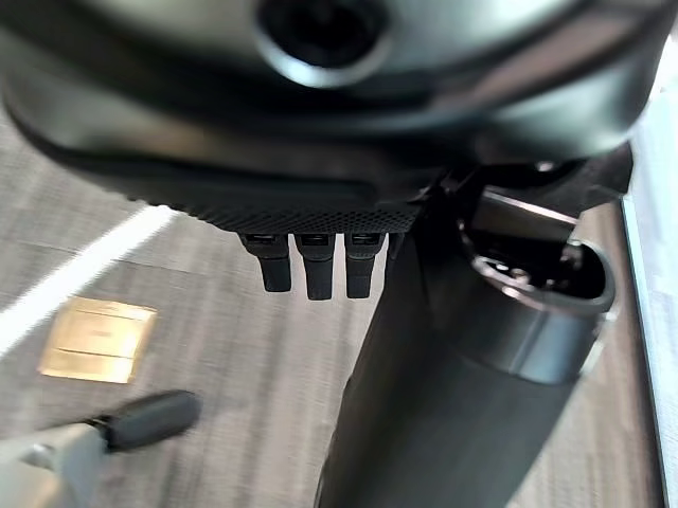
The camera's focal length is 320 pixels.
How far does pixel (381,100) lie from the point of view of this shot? 5 centimeters
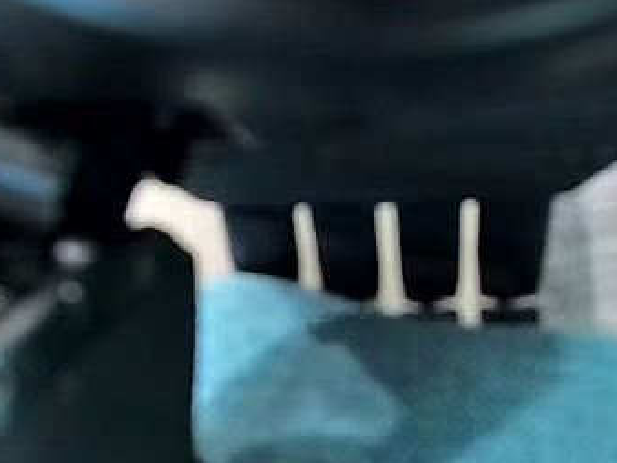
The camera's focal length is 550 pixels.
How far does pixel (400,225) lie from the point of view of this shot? 10 centimeters
